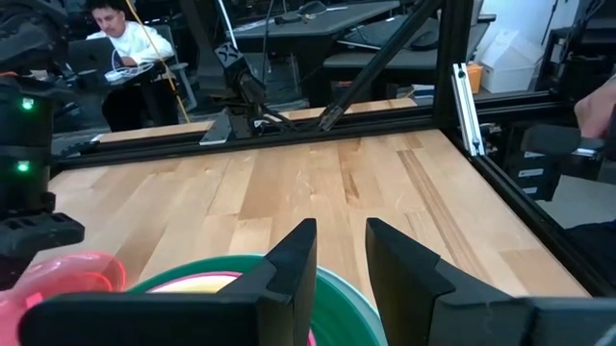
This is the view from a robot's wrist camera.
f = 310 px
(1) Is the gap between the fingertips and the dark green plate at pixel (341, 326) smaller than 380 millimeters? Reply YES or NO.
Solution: YES.
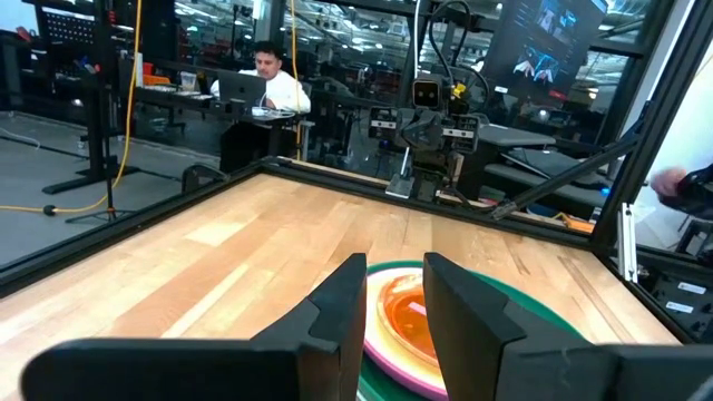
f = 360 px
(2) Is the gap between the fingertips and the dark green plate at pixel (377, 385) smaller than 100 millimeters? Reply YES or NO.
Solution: NO.
